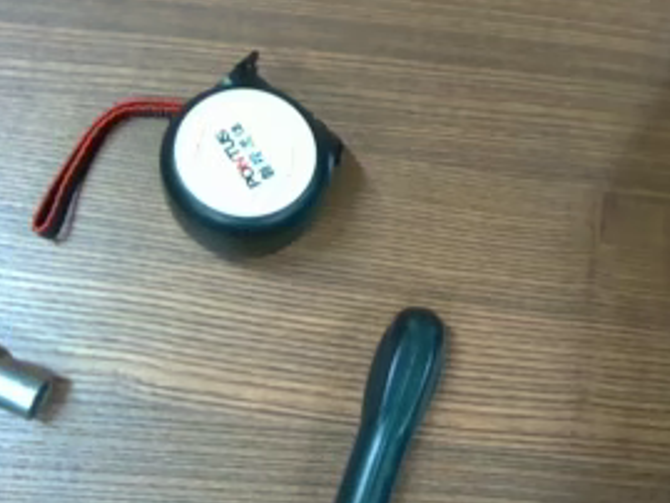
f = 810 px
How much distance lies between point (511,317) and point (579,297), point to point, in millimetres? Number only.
27

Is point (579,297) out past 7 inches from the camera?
Yes.

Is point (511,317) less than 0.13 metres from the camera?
No.

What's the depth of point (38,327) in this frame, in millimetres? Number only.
282

